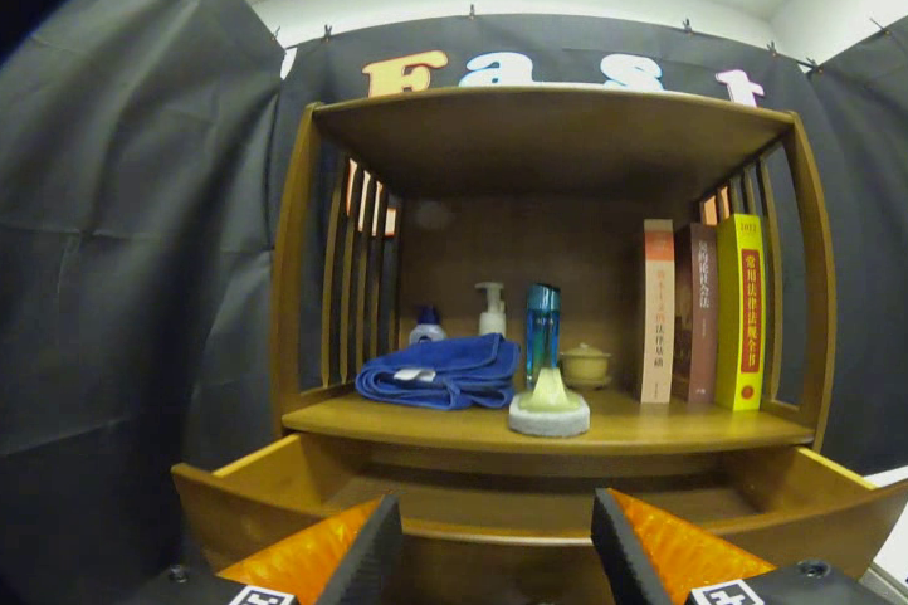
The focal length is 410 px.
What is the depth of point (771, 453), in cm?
36.8
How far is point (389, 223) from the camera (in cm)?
68.8
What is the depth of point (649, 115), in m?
0.378
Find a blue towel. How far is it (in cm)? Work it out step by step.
Pixel: (450, 371)
Edges: (358, 374), (514, 370)
Size in pixels = √((514 − 358)² + (374 − 370)²) = 156 px
True size ≈ 19.0 cm
Distance from the camera = focal length × true size ÷ size in pixels = 410 × 19.0 ÷ 156 = 49.9 cm
